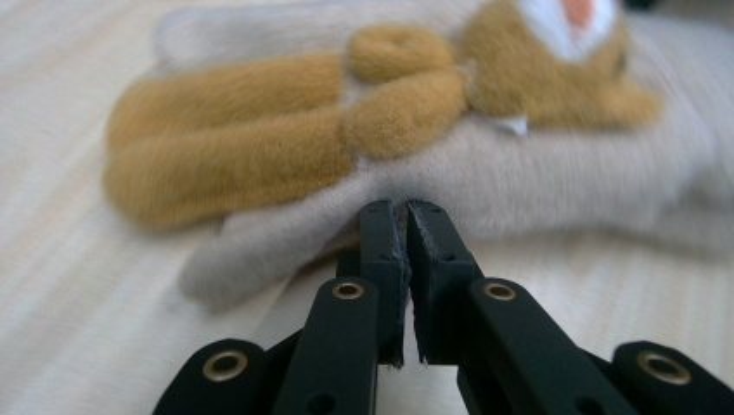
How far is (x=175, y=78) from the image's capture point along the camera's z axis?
10.8 centimetres

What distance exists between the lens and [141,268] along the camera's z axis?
106 mm

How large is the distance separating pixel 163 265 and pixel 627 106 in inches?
5.88

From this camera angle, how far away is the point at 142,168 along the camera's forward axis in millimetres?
94

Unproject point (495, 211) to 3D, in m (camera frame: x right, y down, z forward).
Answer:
(0.035, 0.001, 0.101)

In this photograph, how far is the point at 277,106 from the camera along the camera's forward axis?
0.11 m

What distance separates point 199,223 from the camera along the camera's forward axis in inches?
3.92

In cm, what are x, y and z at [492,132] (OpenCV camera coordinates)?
(3.9, -2.3, 11.6)

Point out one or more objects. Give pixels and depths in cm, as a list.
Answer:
- plush (286,130): 9.7 cm

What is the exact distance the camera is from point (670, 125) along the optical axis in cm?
11.8

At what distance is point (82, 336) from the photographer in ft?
0.32

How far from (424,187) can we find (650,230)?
0.09 m

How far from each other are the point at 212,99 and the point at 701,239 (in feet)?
0.55

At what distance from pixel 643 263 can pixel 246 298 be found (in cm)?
12.8

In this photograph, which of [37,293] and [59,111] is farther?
[59,111]

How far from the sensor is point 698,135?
0.381ft

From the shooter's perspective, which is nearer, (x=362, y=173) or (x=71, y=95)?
(x=362, y=173)

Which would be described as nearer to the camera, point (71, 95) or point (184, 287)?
point (184, 287)
